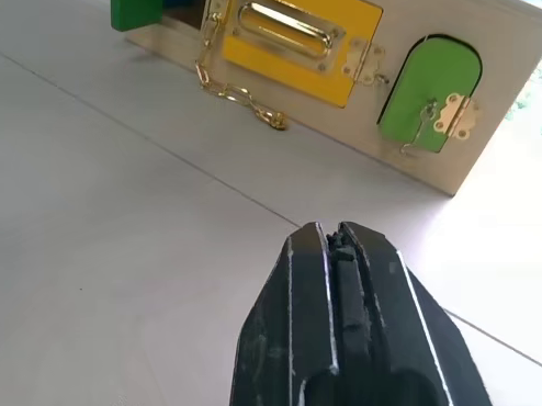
Looking at the spot at pixel (20, 269) and the spot at pixel (293, 184), what sits nearer the lens is the spot at pixel (20, 269).
The spot at pixel (89, 333) lies at roughly 144 mm from the camera.
As far as I can tell, the spot at pixel (392, 80) is 278 mm from the camera.
Measured from the camera, the spot at pixel (85, 396) is 128 mm away.
The image puts the spot at pixel (361, 19) at a depth of 268 mm.
